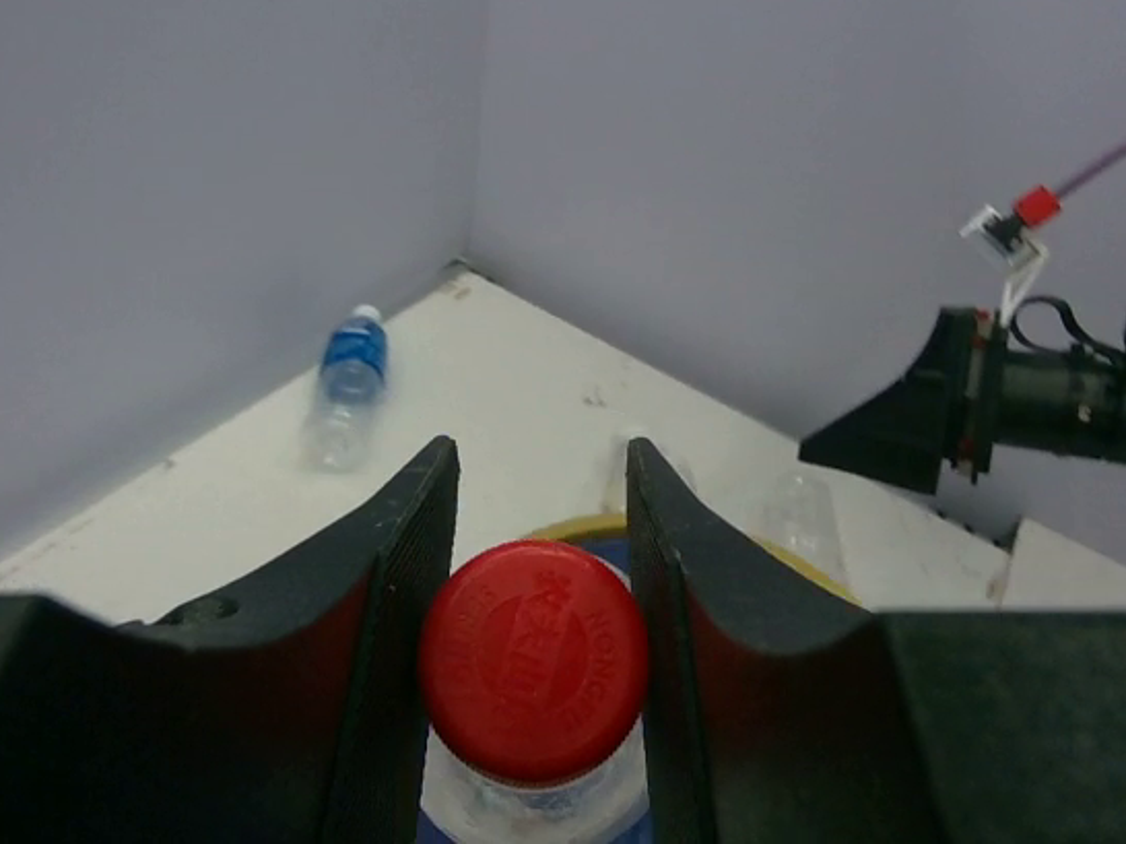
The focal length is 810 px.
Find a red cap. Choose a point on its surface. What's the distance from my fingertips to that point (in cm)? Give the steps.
Where the fingertips would meet: pixel (533, 488), depth ≈ 14.8 cm
Red cap: pixel (535, 638), depth ≈ 9.9 cm
Ahead = object depth − fingertip depth = 9.9 − 14.8 = -4.9 cm
Right of the fingertips ≈ 0.3 cm
Down from the fingertips ≈ 1.0 cm
Distance = √(ahead² + right² + down²) = √((-4.9)² + 0.3² + 1.0²) = 5.0 cm
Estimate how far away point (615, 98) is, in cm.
87.5
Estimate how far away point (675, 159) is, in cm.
86.9
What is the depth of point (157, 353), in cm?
71.9
